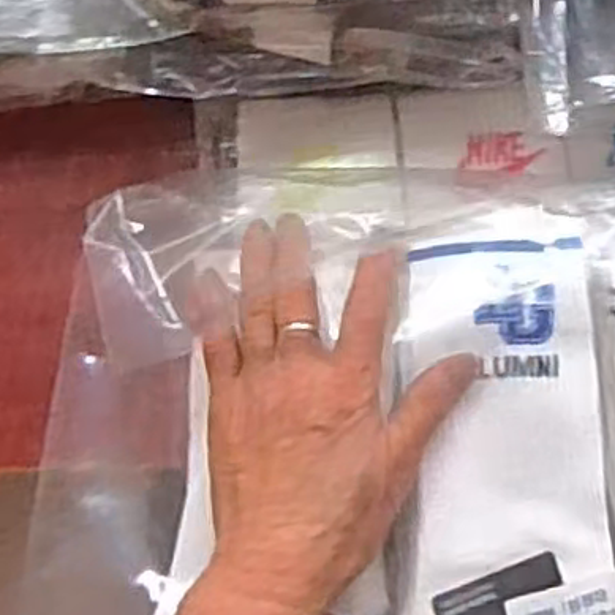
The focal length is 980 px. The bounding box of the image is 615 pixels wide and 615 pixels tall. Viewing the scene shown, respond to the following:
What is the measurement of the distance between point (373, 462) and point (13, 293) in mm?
224

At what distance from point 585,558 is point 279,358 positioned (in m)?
0.154

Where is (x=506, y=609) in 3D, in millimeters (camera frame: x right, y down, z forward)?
(84, 122, 422)

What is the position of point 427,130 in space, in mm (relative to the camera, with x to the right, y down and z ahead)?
(63, -93, 509)

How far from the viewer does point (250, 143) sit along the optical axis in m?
0.524

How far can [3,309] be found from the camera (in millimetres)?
531

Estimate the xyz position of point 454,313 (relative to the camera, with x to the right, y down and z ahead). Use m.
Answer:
(0.066, 0.003, 0.439)

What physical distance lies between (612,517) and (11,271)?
12.58 inches

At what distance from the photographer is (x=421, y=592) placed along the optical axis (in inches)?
16.82

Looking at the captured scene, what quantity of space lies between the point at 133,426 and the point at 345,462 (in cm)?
11.5

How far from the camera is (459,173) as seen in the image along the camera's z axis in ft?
1.607

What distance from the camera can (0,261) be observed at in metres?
0.536

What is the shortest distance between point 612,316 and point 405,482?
0.380 feet

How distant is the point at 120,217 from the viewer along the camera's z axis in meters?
0.452

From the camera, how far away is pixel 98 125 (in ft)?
1.727

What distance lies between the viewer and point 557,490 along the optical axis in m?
0.427

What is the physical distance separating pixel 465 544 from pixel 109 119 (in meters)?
0.278

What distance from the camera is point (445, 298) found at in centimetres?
44.5
